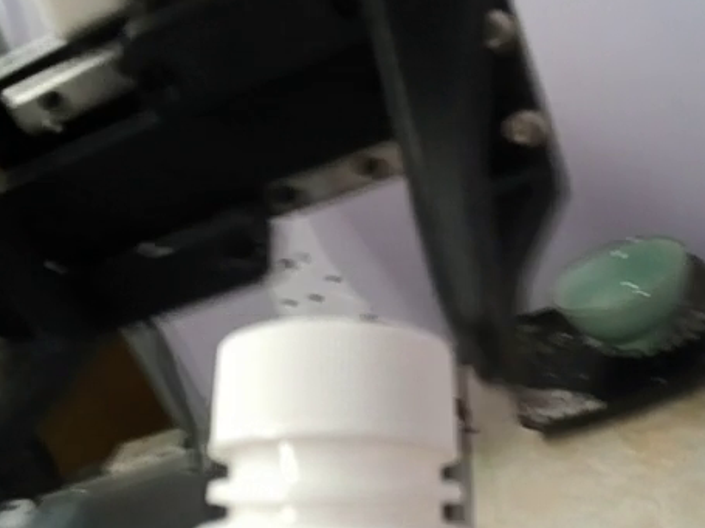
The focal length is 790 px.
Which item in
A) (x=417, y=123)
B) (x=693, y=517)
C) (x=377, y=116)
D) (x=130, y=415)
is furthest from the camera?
(x=130, y=415)

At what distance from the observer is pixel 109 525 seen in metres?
0.78

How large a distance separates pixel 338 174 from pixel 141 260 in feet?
0.16

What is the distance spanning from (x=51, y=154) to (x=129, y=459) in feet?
2.62

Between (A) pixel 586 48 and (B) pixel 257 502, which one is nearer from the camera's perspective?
(B) pixel 257 502

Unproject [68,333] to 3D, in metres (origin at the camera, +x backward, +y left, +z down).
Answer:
(-0.176, 0.066, 0.016)

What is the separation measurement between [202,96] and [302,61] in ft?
0.07

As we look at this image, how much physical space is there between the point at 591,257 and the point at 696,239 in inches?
5.38

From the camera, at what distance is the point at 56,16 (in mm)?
160

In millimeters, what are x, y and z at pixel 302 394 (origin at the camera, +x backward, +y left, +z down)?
(-80, 5, 13)

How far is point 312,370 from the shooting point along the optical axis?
8.1 centimetres

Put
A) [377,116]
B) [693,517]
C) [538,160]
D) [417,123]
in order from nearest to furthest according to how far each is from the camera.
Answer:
1. [417,123]
2. [538,160]
3. [377,116]
4. [693,517]

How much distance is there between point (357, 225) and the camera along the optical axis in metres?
0.78

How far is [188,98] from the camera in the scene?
0.489 feet

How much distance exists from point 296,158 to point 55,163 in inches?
2.12

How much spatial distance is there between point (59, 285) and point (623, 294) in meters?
0.57

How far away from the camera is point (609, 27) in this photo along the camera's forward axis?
688 millimetres

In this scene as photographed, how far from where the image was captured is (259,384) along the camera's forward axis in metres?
0.08

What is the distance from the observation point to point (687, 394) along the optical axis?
1.865 ft

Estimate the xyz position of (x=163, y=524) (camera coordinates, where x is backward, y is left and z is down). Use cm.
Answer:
(-73.9, 18.3, 25.5)

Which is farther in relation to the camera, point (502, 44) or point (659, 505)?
point (659, 505)

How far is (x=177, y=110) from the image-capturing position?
0.497 ft
